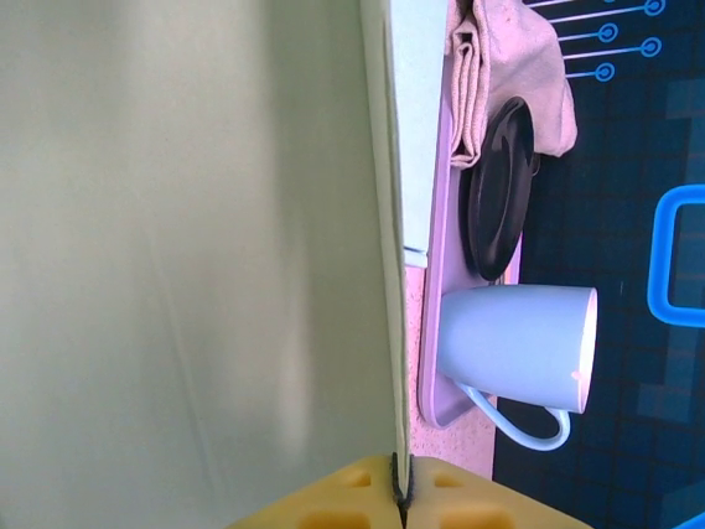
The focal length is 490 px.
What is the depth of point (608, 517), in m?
0.509
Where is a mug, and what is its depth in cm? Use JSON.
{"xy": [513, 341], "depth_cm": 30.6}
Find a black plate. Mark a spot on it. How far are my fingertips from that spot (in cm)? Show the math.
Where the fingertips would meet: pixel (405, 482), depth ≈ 9.3 cm
Black plate: pixel (493, 203), depth ≈ 40.5 cm
Forward = object depth - fingertip depth = 40.5 - 9.3 = 31.2 cm
Right of the fingertips ≈ 7.8 cm
Down from the fingertips ≈ -11.7 cm
Total distance = sqrt(forward^2 + right^2 + down^2) = sqrt(31.2^2 + 7.8^2 + (-11.7)^2) = 34.2 cm
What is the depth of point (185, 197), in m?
0.143
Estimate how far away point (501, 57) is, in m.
0.342
